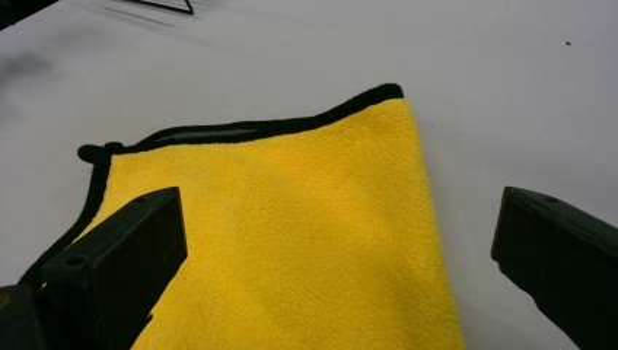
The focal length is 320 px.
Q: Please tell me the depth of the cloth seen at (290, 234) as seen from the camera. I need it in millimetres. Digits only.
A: 159
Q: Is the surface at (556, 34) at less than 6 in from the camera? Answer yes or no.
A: no
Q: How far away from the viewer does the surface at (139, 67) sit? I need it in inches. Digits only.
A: 12.5
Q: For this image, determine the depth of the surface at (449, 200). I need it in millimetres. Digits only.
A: 160
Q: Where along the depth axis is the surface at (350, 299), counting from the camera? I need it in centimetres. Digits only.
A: 13.5
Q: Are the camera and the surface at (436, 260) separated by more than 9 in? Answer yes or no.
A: no
